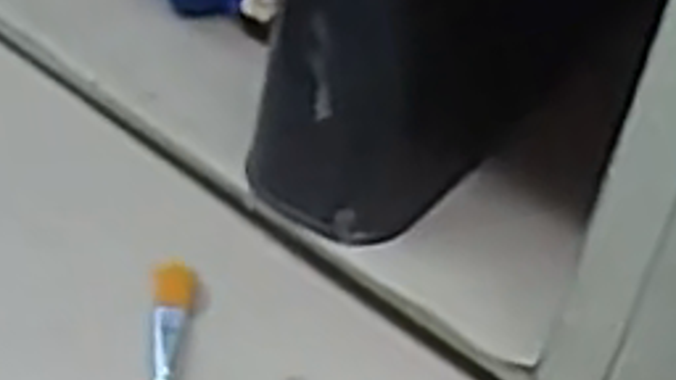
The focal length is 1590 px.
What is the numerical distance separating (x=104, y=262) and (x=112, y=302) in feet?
0.06

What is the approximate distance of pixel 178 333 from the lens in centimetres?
52.1

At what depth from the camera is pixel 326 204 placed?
51.7 centimetres

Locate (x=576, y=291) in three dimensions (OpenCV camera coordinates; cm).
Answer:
(6.9, 2.9, 45.6)

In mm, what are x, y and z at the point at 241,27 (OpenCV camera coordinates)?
(-36, -61, 609)

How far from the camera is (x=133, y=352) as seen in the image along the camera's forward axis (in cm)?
51.8

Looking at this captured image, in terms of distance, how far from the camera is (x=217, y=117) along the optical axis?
586 mm

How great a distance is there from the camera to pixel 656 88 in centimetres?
38.5

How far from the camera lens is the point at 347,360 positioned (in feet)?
1.72

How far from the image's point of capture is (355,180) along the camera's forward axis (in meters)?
0.51

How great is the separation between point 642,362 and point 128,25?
0.819 ft

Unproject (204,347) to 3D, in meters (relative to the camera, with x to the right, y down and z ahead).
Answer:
(-0.044, 0.052, 0.528)

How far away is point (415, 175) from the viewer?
0.52 meters

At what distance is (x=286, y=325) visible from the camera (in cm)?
53.3
